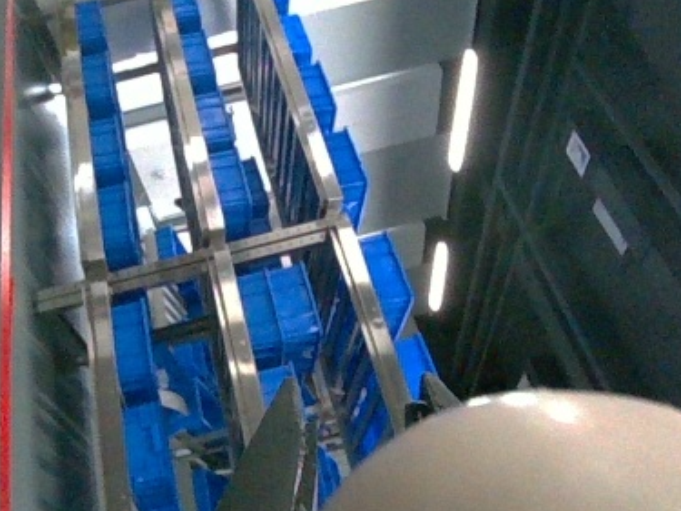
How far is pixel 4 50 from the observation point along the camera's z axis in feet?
2.892

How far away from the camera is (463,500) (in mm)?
75

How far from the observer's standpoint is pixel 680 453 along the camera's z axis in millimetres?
75

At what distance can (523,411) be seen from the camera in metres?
0.082

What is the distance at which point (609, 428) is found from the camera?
7.7 centimetres

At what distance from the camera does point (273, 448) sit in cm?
9.2

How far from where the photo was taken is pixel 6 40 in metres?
0.890
